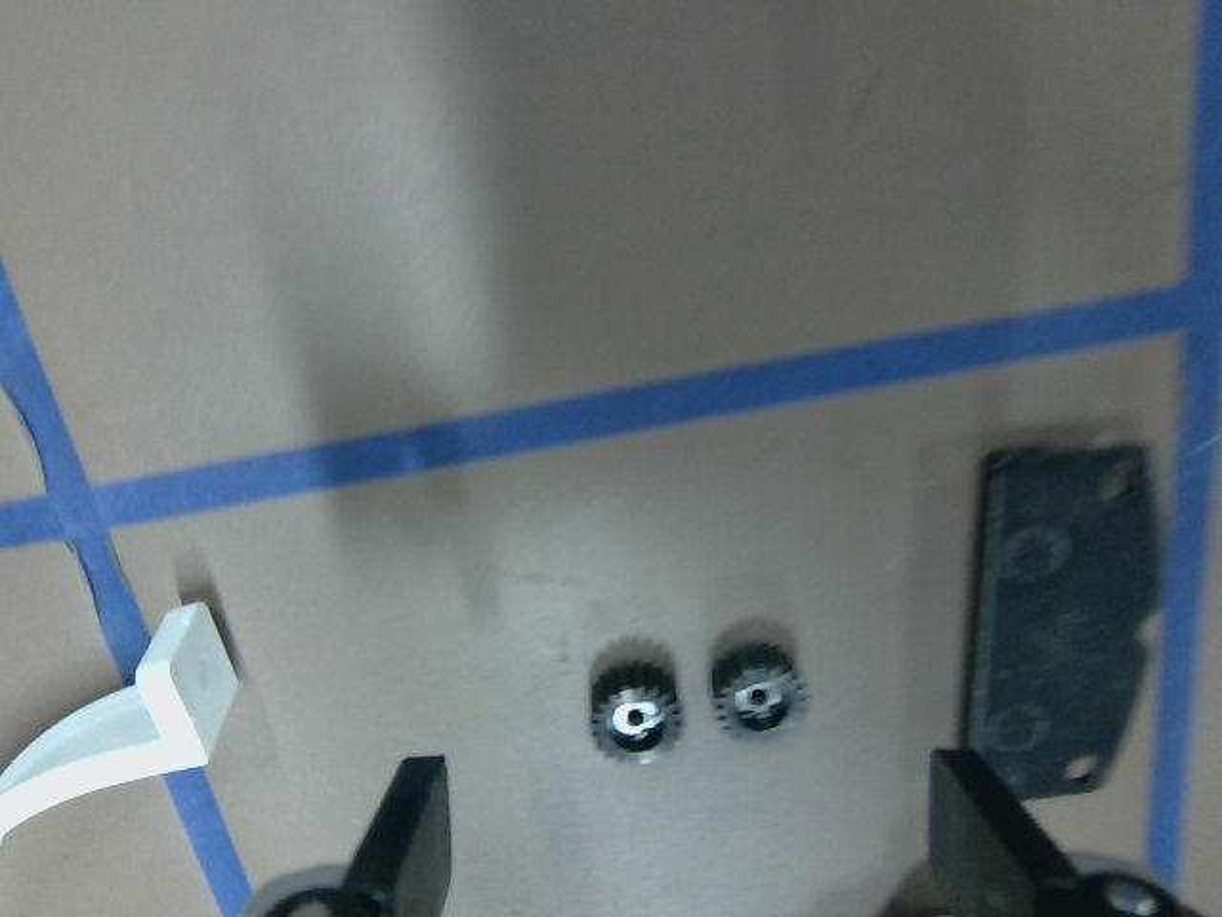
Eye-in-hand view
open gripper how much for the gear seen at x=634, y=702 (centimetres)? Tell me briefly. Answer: The gear seen at x=634, y=702: about 2.1 centimeters.
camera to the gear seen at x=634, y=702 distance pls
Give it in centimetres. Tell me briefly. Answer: 20.4 centimeters, roughly.
